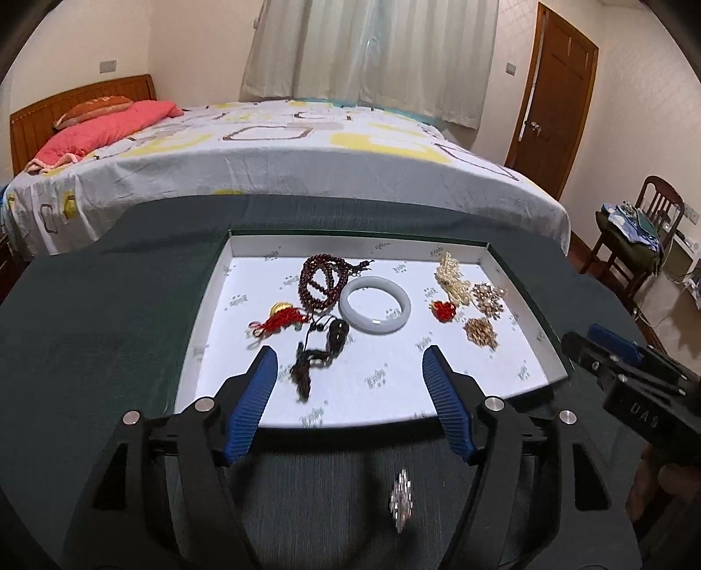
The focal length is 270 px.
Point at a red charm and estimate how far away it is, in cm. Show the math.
Location: (290, 315)
Opposite edges: (252, 331), (302, 312)
Apparent size = √((302 − 252)² + (331 − 312)²) = 53 px
Actual size ≈ 4.7 cm
Distance = focal length × actual size / apparent size = 270 × 4.7 / 53 = 23.9 cm
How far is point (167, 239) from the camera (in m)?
0.314
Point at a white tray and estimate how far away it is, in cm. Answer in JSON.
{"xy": [373, 382], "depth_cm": 20.0}
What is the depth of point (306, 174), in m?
0.475
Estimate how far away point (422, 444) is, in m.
0.165
